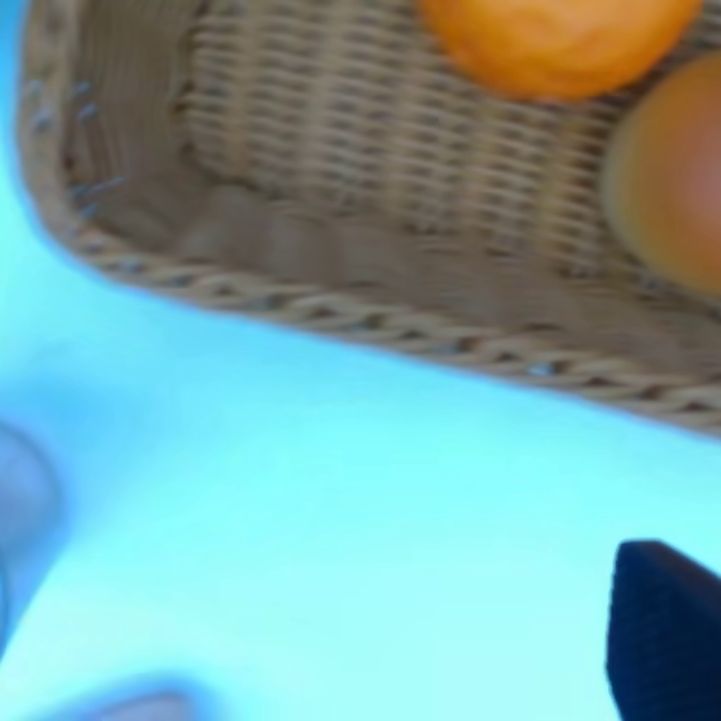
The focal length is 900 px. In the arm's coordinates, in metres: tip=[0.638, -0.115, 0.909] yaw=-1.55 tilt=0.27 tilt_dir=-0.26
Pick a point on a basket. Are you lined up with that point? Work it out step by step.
Basket: at (368, 165)
Spot straight below the gripper: (215, 384)
Offset right in the picture ≈ 0.047 m
Offset up in the picture ≈ 0.070 m
Picture right, in the arm's axes = (cos(yaw), sin(yaw)) = (cos(-1.55), sin(-1.55)) = (0.021, -1.000)
Picture up, in the arm's axes = (-sin(yaw), cos(yaw)) = (1.000, 0.021)
Move = offset right × picture right + offset up × picture up = 0.047 × (0.021, -1.000) + 0.070 × (1.000, 0.021) = (0.071, -0.046) m
New position = tip + move = (0.638, -0.115) + (0.071, -0.046) = (0.709, -0.161) m
Length of the move = √(0.071² + (-0.046)²) = 0.085 m
Lined up (within 0.02 m)? 0.085 ≥ 0.02, so no
